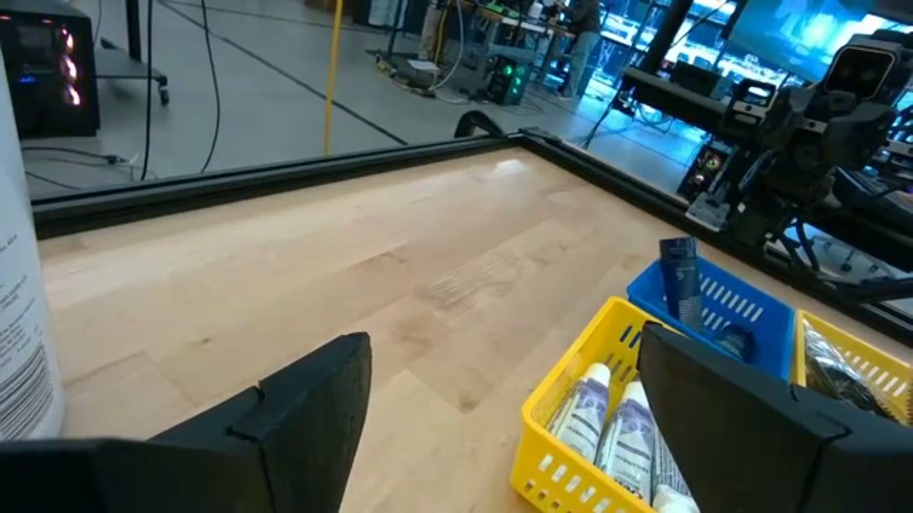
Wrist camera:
The approach-axis offset between the TCP and the yellow basket at <565, 486> is 7 centimetres.
Before approaching the yellow basket at <565, 486>, the arm must first move 4 centimetres right and 11 centimetres down.
